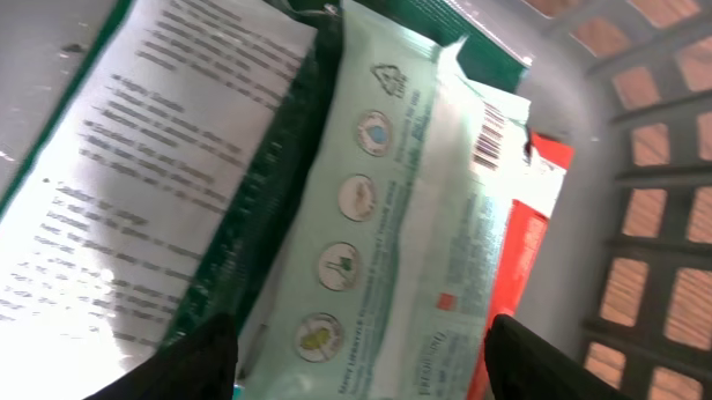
Query: Report the depth value at the surface at [216, 289]. Round it. Tell me briefly.
Result: 4 inches from the camera.
Query: depth of the surface at [434, 237]
Round it. Answer in a sentence.
Result: It's about 5 inches away.
Query: What depth does the camera see the surface at [44, 102] at? Round it. Tell me briefly.
Result: About 4 inches from the camera.
Query: please estimate depth for the surface at [683, 71]
Round it. Answer in a sentence.
Result: The surface at [683, 71] sits about 5 inches away.
Query: How distant is the surface at [683, 71] from the surface at [9, 13]? Round it. Tell me briefly.
Result: Best guess: 9 inches.
Query: Where along the depth axis is the surface at [9, 13], counting from the camera? Round it. Tell me briefly.
Result: Close to 4 inches.
